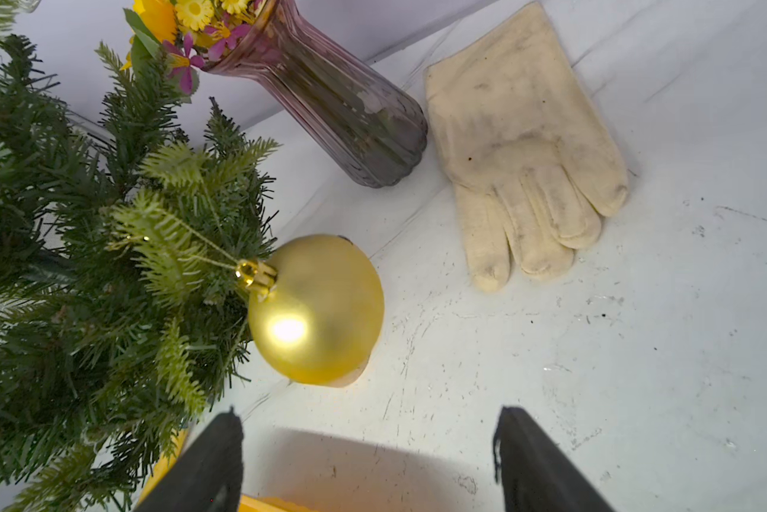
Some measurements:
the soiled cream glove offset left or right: Right: 13.6 cm
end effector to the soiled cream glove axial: 26.3 cm
